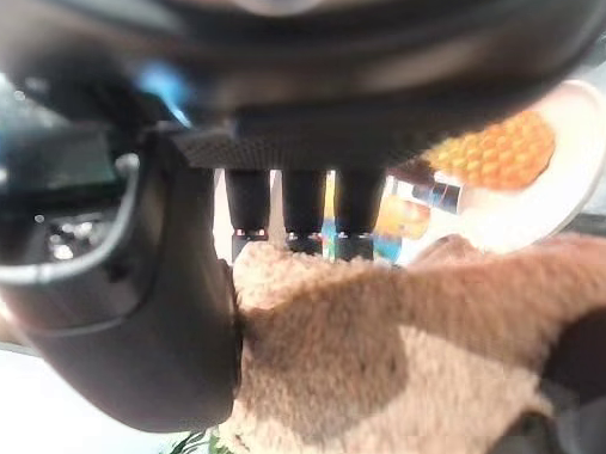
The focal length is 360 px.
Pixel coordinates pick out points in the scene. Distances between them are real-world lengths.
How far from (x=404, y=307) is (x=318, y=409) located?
3.2 cm

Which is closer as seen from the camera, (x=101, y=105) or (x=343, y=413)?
(x=101, y=105)

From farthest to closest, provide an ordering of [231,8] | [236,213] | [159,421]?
[236,213] → [159,421] → [231,8]

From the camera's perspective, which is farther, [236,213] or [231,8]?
[236,213]

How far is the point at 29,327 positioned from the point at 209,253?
34mm

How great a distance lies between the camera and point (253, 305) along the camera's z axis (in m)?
0.088

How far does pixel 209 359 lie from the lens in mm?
75

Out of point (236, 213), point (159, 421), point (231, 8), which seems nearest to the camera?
point (231, 8)

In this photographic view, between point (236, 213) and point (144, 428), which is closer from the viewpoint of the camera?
point (144, 428)

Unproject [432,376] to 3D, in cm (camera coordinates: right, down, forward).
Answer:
(2.9, 3.4, 8.1)

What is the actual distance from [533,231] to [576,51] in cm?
42.0

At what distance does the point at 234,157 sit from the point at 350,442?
0.231ft

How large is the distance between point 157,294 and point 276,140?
1.33 inches

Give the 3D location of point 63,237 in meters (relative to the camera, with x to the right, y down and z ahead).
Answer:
(-0.038, 0.002, 0.055)

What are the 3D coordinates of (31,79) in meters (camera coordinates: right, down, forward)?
(-0.037, -0.020, 0.048)

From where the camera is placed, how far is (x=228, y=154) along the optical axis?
7.1cm

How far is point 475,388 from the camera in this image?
0.079m

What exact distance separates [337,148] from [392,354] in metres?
0.048

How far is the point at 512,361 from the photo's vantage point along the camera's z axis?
3.13 inches

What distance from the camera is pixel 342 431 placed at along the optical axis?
0.082m

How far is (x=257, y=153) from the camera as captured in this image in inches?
2.77

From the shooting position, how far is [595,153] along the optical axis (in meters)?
0.371

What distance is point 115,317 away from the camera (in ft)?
0.187
